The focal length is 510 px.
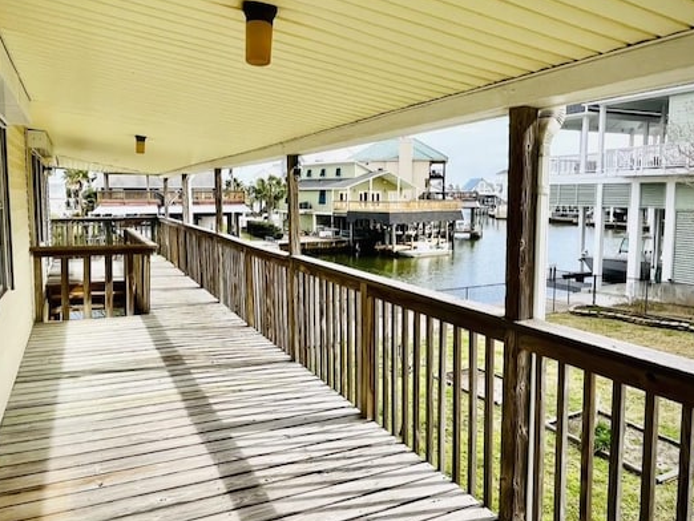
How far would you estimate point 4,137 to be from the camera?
381 centimetres

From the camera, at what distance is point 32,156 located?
20.5 feet

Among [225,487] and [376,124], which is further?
[376,124]

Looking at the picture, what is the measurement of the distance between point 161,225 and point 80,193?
28762 mm

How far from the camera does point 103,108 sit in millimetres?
4044

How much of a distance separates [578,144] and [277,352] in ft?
43.3

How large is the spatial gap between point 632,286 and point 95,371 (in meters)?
12.8

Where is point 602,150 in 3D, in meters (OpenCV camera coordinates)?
(6.40, -2.76, 12.89)

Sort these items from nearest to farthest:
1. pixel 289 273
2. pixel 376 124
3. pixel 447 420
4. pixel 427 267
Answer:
1. pixel 376 124
2. pixel 289 273
3. pixel 447 420
4. pixel 427 267

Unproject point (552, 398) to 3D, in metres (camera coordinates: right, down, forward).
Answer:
(2.26, 1.52, 5.77)

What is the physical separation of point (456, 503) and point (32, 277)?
16.9ft

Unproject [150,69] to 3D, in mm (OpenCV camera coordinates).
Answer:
(-1096, -1066, 2747)

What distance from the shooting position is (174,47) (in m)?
2.32

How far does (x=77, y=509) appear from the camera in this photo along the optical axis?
239 centimetres

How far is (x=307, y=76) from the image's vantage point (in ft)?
8.69

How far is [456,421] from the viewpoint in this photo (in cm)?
270

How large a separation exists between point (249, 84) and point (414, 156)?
3673 centimetres

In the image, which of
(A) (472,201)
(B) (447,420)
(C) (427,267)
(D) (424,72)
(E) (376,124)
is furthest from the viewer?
(A) (472,201)

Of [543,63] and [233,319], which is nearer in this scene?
[543,63]

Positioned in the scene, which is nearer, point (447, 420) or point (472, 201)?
point (447, 420)

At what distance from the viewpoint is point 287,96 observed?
3.11 metres

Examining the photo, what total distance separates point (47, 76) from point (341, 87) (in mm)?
1913

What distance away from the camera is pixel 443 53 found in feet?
6.92
